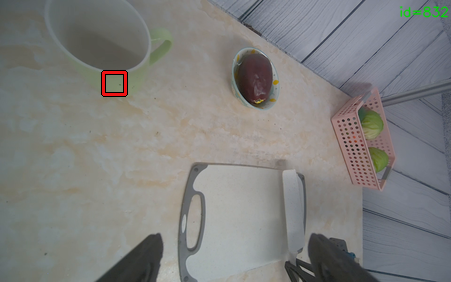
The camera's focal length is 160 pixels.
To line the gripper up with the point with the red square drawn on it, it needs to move 130 mm to the left.
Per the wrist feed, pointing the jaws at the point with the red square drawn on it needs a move up.
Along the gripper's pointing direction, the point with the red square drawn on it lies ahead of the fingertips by 127 mm.
